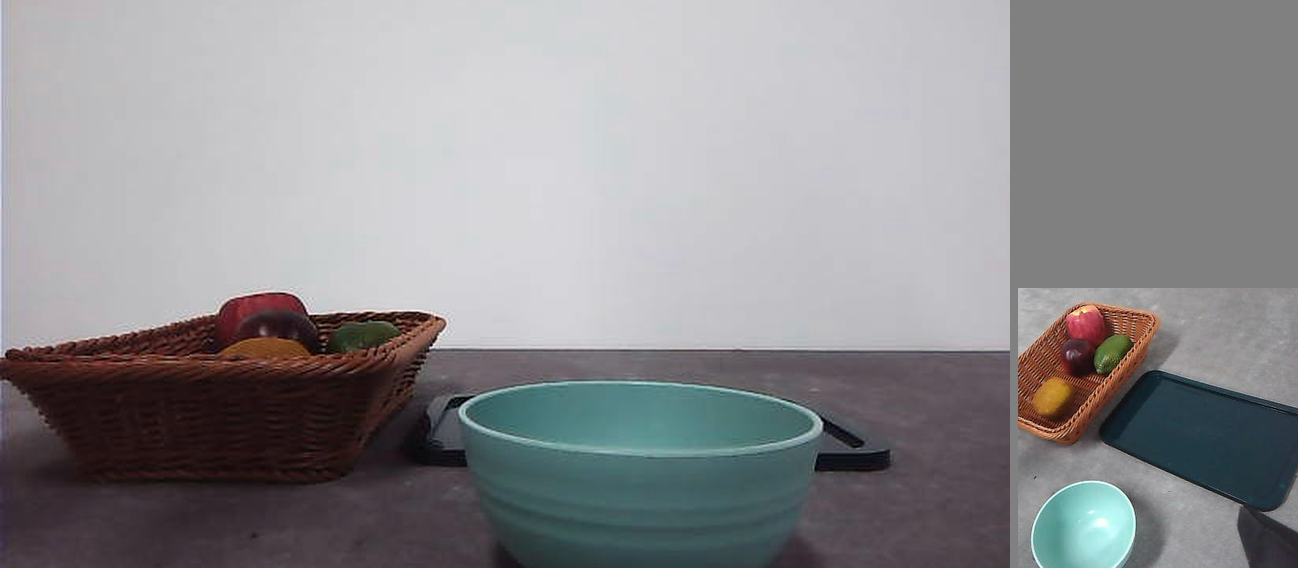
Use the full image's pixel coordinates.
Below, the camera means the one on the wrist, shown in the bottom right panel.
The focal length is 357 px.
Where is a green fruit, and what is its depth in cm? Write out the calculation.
Pixel: (1112, 353)
Edges: (1094, 369), (1127, 336)
Size in the image = √((1127 - 1094)² + (369 - 336)²) = 47 px
Real size ≈ 7.5 cm
Distance = focal length · real size / size in the image = 357 · 7.5 / 47 = 57.0 cm
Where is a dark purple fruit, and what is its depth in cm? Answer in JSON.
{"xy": [1077, 354], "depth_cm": 58.3}
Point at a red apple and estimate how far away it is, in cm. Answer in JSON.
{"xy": [1087, 324], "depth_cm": 61.2}
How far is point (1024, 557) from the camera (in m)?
0.45
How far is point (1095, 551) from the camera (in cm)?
42.4
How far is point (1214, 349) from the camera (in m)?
0.60
